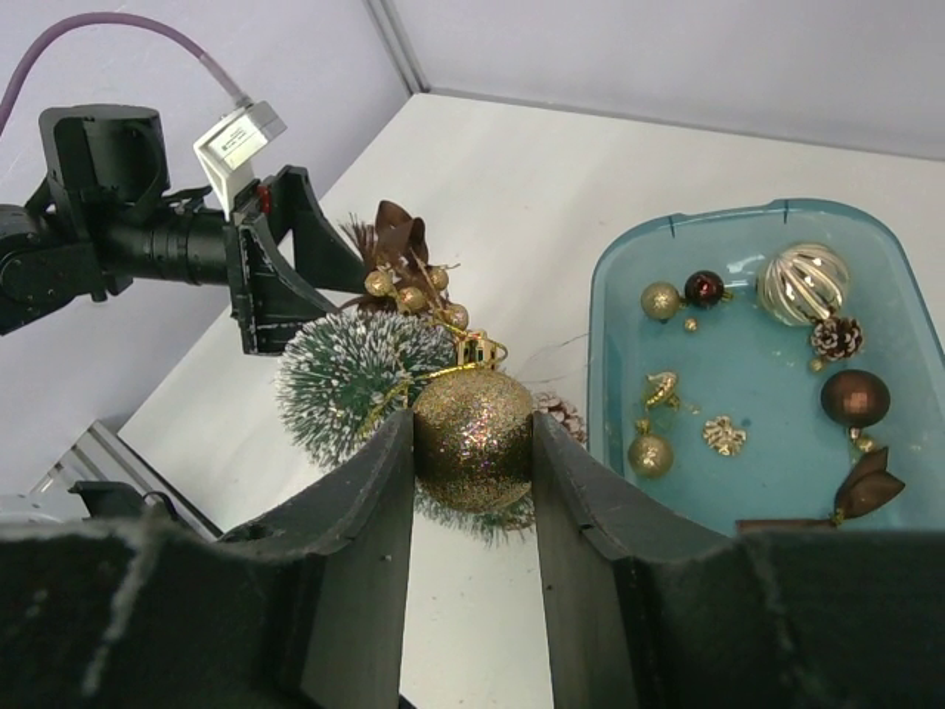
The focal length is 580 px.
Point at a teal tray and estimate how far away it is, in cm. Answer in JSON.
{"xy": [743, 370], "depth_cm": 53.3}
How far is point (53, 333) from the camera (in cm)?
71.6
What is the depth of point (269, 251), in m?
0.38
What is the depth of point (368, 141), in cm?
98.4
